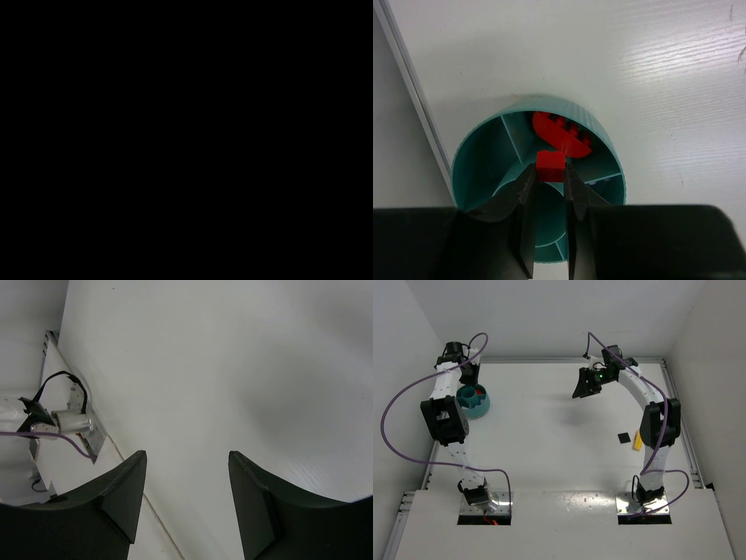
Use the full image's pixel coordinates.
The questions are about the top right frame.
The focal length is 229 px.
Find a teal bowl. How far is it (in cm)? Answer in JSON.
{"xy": [469, 169], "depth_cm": 22.0}
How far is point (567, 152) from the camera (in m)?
0.213
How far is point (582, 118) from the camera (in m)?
0.181
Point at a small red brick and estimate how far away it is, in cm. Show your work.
Pixel: (551, 160)
Endpoints: (550, 151), (550, 181)
Size in the image = 181 - 151 = 30 px
Actual size ≈ 1.8 cm
Distance from the camera = focal length * actual size / size in the image = 229 * 1.8 / 30 = 13.7 cm
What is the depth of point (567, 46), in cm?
23.9
